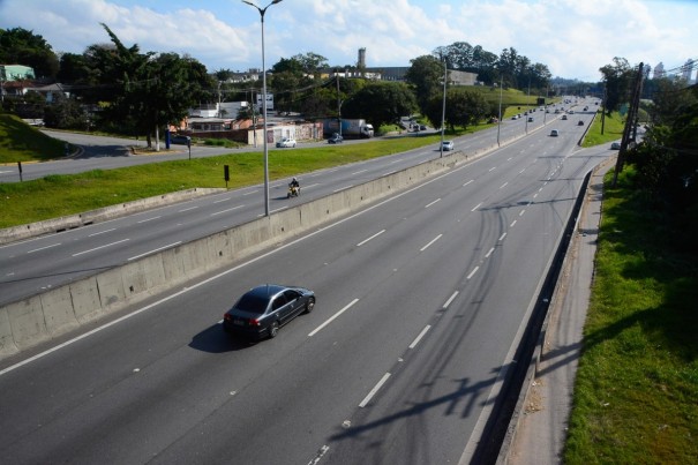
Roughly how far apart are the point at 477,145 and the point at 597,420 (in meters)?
70.0

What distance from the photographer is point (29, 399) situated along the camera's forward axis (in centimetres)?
1155

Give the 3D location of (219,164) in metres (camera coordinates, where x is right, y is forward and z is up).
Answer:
(-12.24, 51.16, 6.45)

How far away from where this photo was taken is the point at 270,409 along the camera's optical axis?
11.4 meters

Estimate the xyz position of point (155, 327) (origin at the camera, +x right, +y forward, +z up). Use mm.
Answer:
(-5551, 15469, -2710)

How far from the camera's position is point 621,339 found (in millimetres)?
15250

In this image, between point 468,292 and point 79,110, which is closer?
point 468,292

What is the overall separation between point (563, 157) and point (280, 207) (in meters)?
43.8

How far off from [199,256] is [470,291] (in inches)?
389

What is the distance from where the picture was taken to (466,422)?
11156mm

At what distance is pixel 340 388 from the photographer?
1234cm

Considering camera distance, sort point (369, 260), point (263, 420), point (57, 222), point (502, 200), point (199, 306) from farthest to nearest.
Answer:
point (502, 200) → point (57, 222) → point (369, 260) → point (199, 306) → point (263, 420)

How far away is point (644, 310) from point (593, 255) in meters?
6.54

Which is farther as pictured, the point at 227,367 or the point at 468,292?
the point at 468,292

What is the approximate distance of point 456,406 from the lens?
1171cm

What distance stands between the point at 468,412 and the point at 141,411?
688 cm

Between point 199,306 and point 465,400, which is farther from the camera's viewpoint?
point 199,306

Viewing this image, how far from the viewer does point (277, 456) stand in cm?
990

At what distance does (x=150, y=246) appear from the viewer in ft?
80.3

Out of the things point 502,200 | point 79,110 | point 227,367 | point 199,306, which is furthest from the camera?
point 79,110

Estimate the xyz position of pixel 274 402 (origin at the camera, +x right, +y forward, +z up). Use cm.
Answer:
(-163, 1172, -368)

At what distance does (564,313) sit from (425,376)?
673cm

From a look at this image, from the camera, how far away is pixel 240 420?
11000mm
